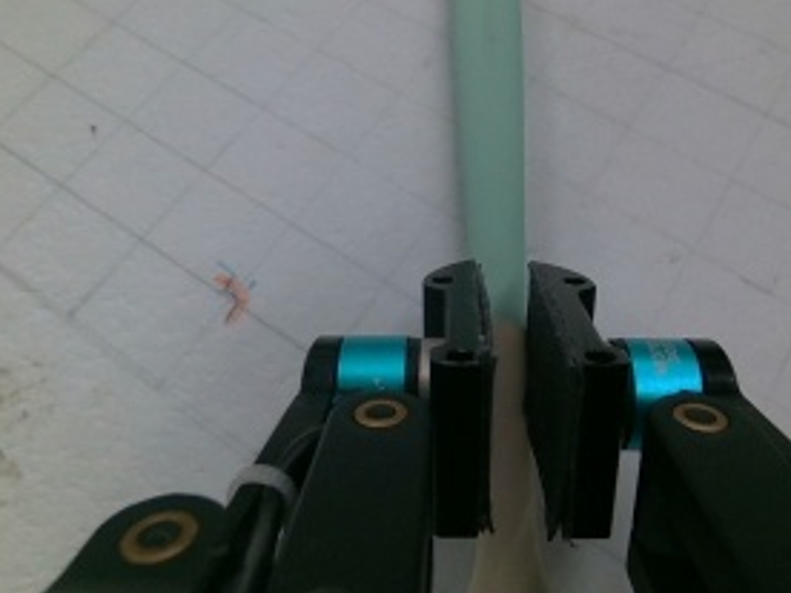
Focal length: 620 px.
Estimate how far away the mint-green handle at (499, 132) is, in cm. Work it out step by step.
Actual size ≈ 1.3 cm
Edge pixels: (460, 133), (523, 132)
Size in pixels = √((523 − 460)² + (133 − 132)²) = 63 px
Distance from the camera = focal length × actual size / size in pixels = 620 × 1.3 / 63 = 12.8 cm
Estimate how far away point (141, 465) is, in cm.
10.8
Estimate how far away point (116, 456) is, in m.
0.109
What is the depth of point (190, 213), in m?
0.128
